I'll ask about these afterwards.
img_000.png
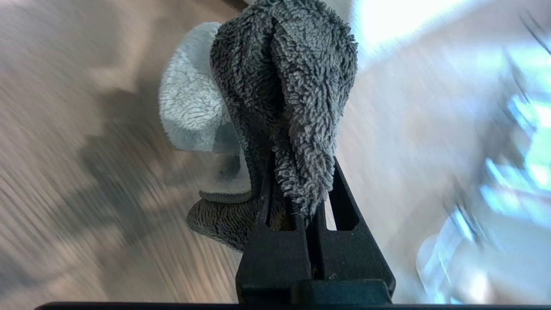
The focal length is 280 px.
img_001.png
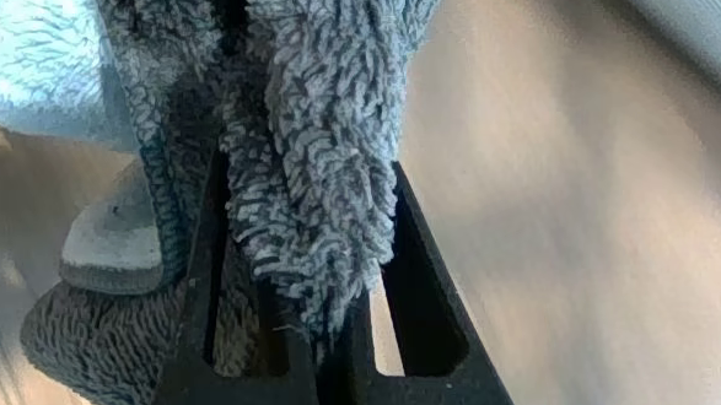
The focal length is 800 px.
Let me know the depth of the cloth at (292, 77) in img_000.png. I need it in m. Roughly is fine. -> The cloth at (292, 77) in img_000.png sits 0.09m from the camera.
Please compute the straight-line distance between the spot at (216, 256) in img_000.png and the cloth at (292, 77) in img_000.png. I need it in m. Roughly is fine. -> Measured in 3D, the distance from the spot at (216, 256) in img_000.png to the cloth at (292, 77) in img_000.png is 0.31m.
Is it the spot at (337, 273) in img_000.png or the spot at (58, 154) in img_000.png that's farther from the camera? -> When the spot at (337, 273) in img_000.png and the spot at (58, 154) in img_000.png are compared by camera distance, the farther is the spot at (58, 154) in img_000.png.
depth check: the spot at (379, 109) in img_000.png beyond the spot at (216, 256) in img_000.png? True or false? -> true
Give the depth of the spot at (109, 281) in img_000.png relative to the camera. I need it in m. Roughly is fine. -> The estimated depth of the spot at (109, 281) in img_000.png from the camera is 0.27m.
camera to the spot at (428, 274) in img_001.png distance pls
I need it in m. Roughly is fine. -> The distance from the camera to the spot at (428, 274) in img_001.png is 0.10m.
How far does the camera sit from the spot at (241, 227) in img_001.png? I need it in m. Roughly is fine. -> The spot at (241, 227) in img_001.png sits 0.10m from the camera.
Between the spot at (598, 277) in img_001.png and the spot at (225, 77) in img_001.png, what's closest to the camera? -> Between the spot at (598, 277) in img_001.png and the spot at (225, 77) in img_001.png, the one that comes first in depth is the spot at (225, 77) in img_001.png.
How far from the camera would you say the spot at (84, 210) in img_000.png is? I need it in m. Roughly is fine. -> The distance between the lens and the spot at (84, 210) in img_000.png is 0.24m.
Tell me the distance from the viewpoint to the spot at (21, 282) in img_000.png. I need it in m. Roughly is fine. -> The spot at (21, 282) in img_000.png has a depth from the camera of 0.22m.
